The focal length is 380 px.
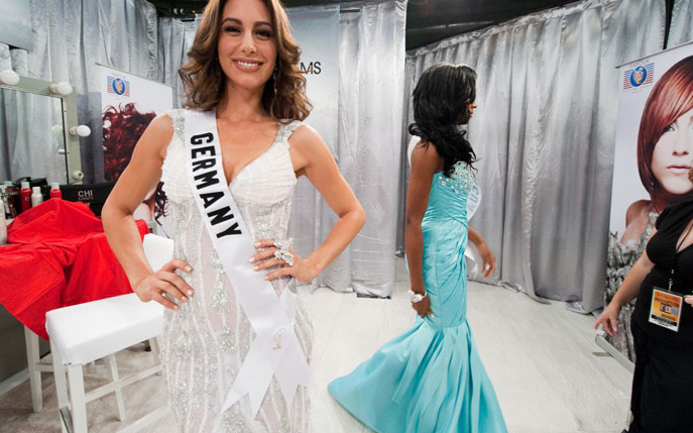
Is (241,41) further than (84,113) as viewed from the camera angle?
No

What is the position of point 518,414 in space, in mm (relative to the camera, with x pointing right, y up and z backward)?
(889, -1017, -1976)

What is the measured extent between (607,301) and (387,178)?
1916mm

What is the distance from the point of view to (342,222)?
990 millimetres

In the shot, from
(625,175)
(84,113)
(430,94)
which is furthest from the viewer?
(84,113)

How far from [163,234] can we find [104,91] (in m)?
1.19

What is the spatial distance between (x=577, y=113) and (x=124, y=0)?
3.96 metres

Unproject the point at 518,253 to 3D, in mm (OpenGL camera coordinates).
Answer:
(1680, -360, -3697)

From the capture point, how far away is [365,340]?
106 inches

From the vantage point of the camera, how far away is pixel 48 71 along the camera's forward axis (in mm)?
2513

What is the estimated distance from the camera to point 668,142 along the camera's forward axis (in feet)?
6.72

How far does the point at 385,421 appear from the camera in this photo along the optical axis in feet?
5.79

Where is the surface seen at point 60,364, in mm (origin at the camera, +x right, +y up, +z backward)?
(-1172, -605, -1533)

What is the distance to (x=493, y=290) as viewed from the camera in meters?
3.74

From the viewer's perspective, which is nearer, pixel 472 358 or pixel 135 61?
pixel 472 358

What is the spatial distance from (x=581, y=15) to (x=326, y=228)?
2.83 meters

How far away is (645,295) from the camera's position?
143cm

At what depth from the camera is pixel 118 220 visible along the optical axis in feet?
3.05

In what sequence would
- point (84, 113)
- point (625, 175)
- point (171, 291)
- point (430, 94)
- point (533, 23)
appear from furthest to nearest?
point (533, 23) → point (84, 113) → point (625, 175) → point (430, 94) → point (171, 291)

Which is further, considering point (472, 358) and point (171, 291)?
point (472, 358)

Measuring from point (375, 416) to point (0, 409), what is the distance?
1.94 m

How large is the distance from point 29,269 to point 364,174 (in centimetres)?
247

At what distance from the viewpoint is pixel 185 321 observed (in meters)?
0.88
